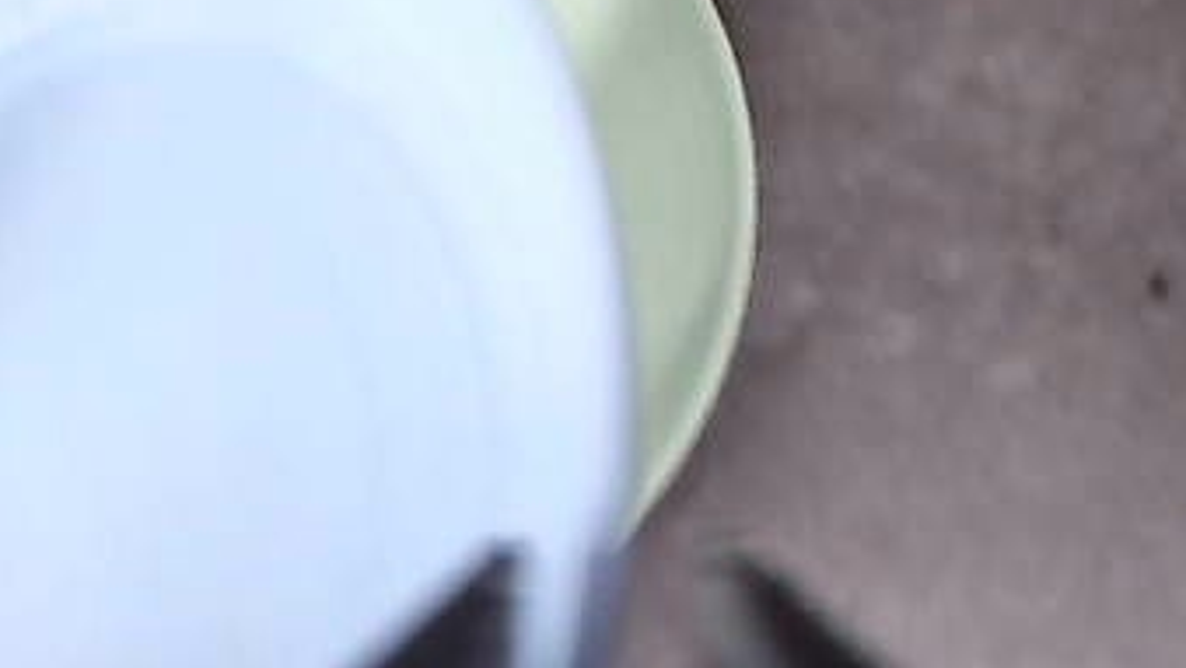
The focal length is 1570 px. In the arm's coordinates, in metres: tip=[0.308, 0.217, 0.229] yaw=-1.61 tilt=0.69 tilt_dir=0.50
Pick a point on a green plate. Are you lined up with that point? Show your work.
Green plate: at (634, 15)
Going straight down, the gripper lands at: (1030, 602)
Error right in the picture ≈ -0.081 m
Error up in the picture ≈ 0.133 m
Picture right, in the arm's axes = (cos(yaw), sin(yaw)) = (cos(-1.61), sin(-1.61)) = (-0.039, -0.999)
Picture up, in the arm's axes = (-sin(yaw), cos(yaw)) = (0.999, -0.039)
Move = error right × picture right + error up × picture up = -0.081 × (-0.039, -0.999) + 0.133 × (0.999, -0.039) = (0.136, 0.076) m
Target = tip + move = (0.308, 0.217) + (0.136, 0.076) = (0.444, 0.293) m
Length of the move = √(0.136² + 0.076²) = 0.156 m
Lined up (within 0.02 m)? 0.156 ≥ 0.02, so no
